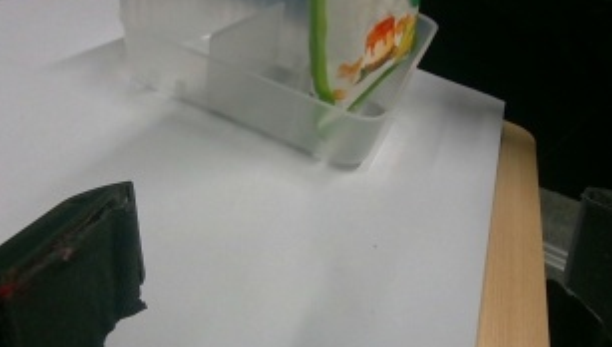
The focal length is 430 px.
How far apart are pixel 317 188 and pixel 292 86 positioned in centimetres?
14.7

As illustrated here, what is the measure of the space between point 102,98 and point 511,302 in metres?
0.34

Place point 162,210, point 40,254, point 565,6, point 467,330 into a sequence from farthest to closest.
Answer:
point 565,6 > point 162,210 > point 467,330 > point 40,254

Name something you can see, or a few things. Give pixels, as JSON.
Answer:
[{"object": "clear plastic box", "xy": [220, 42]}]

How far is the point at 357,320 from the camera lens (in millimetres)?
231

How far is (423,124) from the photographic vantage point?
418 mm

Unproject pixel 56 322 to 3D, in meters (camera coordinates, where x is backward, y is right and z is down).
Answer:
(-0.063, -0.036, 0.022)

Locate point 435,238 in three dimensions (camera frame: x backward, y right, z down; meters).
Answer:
(-0.295, 0.089, 0.045)

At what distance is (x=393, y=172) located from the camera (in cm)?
34.5

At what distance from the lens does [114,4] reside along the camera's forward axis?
0.48 m

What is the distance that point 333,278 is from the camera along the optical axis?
0.25 m

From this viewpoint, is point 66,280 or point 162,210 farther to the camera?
point 162,210

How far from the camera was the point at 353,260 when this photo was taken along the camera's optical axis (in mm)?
264

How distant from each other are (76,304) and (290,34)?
39.1cm

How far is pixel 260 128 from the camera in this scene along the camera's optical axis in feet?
1.11

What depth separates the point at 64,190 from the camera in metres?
0.26

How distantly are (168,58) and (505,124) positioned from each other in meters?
0.38

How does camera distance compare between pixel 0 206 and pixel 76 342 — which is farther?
pixel 0 206
